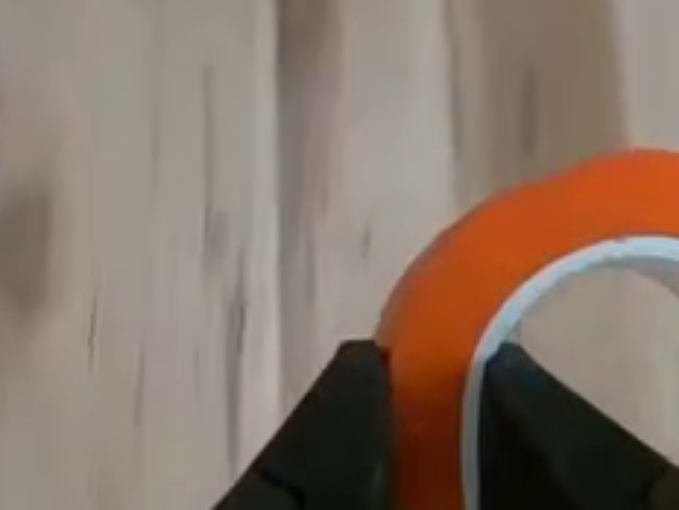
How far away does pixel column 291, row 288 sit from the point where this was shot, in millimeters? Somewhere near 233 mm.
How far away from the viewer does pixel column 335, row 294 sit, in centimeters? I'd estimate 23 cm.
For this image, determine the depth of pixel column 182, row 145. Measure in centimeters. The depth is 24 cm.
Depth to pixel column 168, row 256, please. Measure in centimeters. 24 cm.
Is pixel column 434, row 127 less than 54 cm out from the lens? Yes
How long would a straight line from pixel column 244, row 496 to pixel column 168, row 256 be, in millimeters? Straight line: 170 mm.
